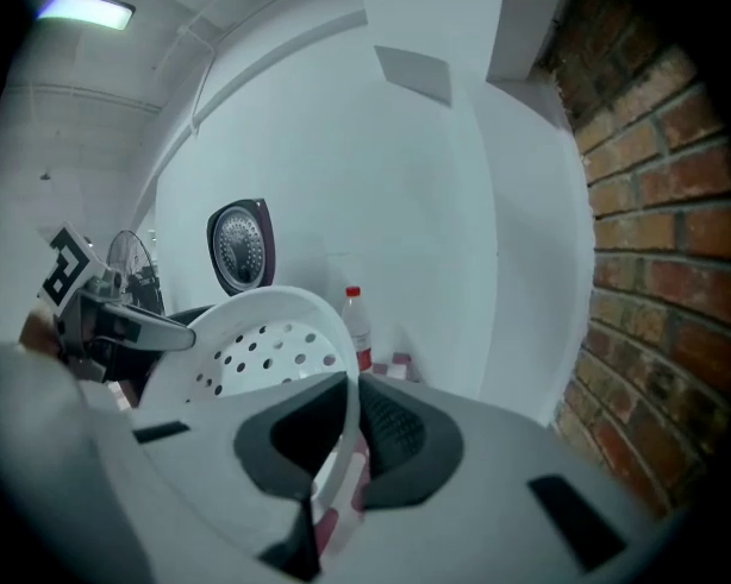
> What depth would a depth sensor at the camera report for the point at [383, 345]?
20.9 inches
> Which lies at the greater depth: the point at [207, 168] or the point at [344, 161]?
The point at [207, 168]
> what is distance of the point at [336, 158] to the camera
18.3 inches
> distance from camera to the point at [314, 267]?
21.8 inches
